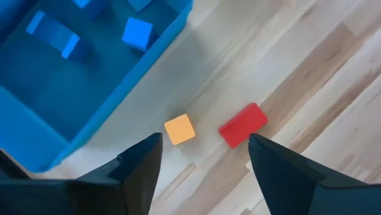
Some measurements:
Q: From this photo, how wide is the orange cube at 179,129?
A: 1.2in
